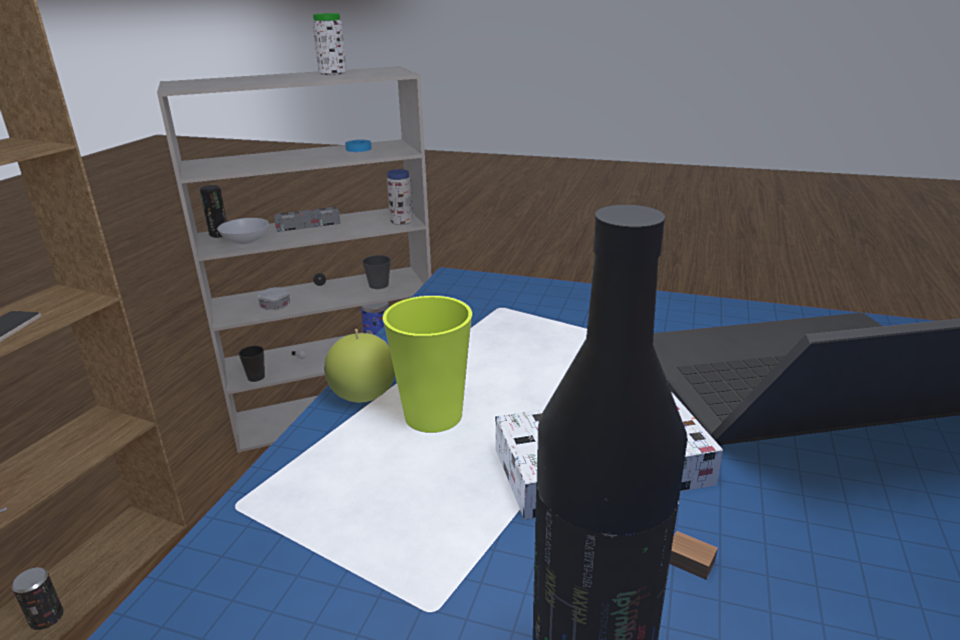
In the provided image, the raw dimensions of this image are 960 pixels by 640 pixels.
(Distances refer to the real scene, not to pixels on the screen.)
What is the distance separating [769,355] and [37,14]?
4.271ft

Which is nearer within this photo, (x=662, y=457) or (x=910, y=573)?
(x=662, y=457)

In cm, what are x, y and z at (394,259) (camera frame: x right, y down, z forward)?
(-41.8, -29.5, 332.0)

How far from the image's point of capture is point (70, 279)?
147.1 cm

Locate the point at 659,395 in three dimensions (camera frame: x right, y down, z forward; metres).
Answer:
(0.085, 0.036, 0.322)

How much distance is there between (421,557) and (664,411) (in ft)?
0.898

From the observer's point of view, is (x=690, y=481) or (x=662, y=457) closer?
(x=662, y=457)

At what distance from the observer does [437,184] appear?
14.723 ft

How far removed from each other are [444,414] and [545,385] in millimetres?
134

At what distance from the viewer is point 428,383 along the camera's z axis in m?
0.626

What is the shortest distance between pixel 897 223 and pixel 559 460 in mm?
4028

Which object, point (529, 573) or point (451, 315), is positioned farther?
point (451, 315)

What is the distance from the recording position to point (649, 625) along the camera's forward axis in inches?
14.77

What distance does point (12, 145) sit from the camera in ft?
4.223

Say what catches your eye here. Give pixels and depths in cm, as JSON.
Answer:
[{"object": "laptop", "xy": [812, 375], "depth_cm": 52.2}, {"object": "cup", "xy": [430, 359], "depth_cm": 61.1}]

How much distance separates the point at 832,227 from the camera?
3613 millimetres

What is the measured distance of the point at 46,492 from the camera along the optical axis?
1.366 metres

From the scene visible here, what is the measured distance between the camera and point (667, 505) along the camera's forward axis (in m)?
0.337
